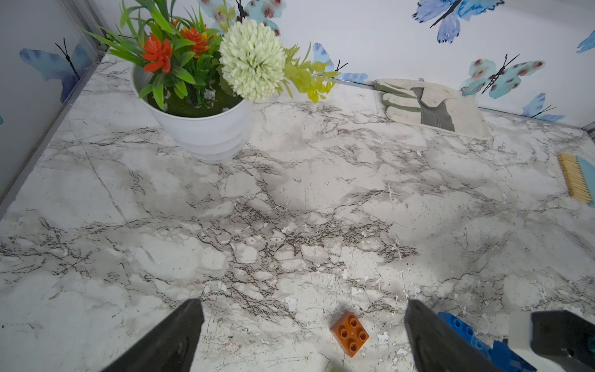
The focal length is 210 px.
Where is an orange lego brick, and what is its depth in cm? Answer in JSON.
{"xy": [352, 336], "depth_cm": 24.2}
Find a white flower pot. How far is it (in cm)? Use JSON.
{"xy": [213, 137], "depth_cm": 24.5}
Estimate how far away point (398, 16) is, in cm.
37.2
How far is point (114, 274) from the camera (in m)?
0.24
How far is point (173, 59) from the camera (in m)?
0.19
